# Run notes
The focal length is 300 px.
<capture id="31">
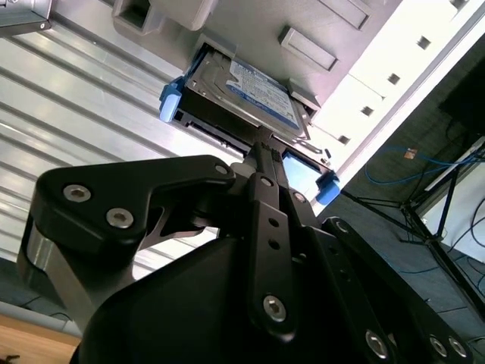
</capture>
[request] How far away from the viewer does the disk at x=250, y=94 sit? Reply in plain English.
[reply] Depth: 207 millimetres.
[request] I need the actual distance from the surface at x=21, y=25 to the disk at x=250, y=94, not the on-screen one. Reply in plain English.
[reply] Close to 202 millimetres.
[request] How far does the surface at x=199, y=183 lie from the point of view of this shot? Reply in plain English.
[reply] Roughly 103 millimetres from the viewpoint.
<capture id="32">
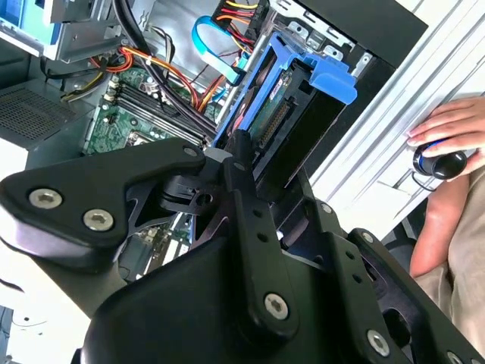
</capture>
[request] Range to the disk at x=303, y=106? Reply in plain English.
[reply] I'd estimate 123 millimetres.
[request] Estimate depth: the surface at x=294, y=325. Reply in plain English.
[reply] 64 millimetres, roughly.
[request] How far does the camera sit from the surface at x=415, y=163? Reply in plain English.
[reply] Maybe 445 millimetres.
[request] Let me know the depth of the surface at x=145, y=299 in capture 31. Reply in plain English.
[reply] It's about 61 millimetres away.
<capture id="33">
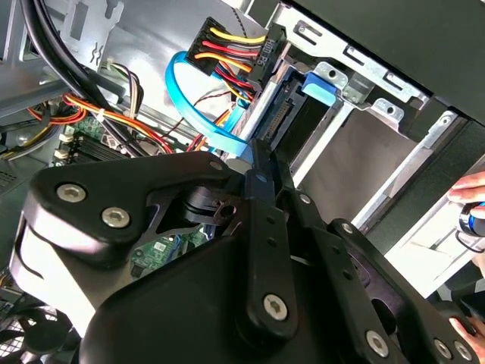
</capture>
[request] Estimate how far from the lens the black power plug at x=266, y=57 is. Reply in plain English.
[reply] Close to 116 millimetres.
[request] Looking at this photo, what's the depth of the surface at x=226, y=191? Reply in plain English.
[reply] Approximately 114 millimetres.
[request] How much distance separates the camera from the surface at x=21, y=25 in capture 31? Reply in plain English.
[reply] About 244 millimetres from the camera.
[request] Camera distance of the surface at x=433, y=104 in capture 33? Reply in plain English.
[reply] The surface at x=433, y=104 in capture 33 sits about 138 millimetres away.
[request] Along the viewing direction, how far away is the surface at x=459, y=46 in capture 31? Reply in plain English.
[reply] The camera is 287 millimetres from the surface at x=459, y=46 in capture 31.
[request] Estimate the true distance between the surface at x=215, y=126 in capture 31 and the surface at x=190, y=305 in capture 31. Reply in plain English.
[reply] I'd say 122 millimetres.
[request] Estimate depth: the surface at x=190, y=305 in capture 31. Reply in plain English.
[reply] 64 millimetres or so.
